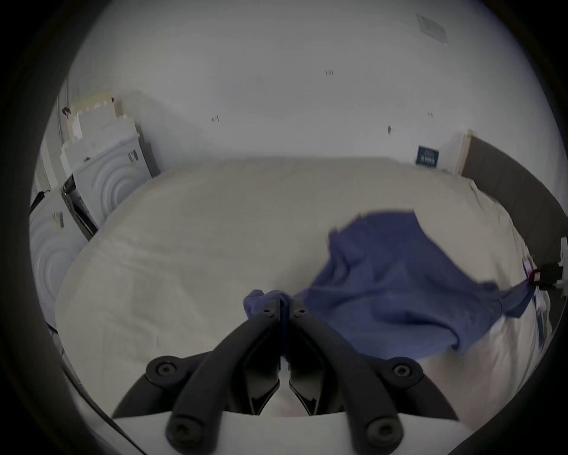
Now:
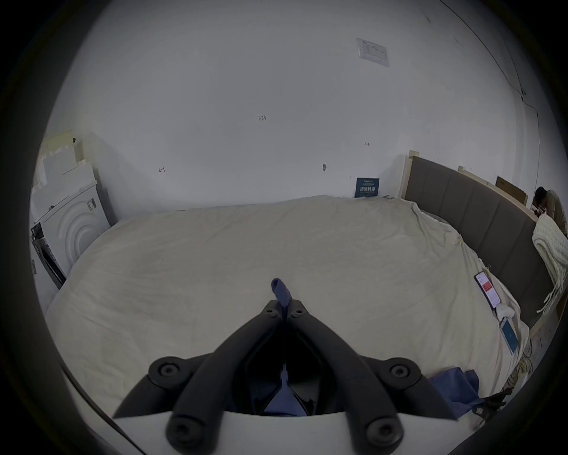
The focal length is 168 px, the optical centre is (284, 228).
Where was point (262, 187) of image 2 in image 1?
[325, 141]
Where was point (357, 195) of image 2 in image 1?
[418, 163]
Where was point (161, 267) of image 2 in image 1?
[220, 206]
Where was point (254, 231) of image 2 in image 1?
[326, 178]
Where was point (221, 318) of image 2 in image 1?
[305, 258]
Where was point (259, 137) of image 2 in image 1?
[325, 90]
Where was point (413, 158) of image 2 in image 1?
[471, 137]
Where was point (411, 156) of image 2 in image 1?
[469, 135]
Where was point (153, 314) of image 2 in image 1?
[210, 255]
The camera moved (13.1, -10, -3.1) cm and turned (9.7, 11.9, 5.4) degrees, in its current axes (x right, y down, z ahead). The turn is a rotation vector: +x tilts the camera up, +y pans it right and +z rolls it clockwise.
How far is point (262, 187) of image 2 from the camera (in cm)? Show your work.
In image 1: (325, 141)
Lens distortion: too large to triangulate
Estimated depth ≈ 94.8 cm
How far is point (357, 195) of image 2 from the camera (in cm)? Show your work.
In image 1: (418, 163)
Lens distortion: too large to triangulate
Estimated depth ≈ 102.4 cm
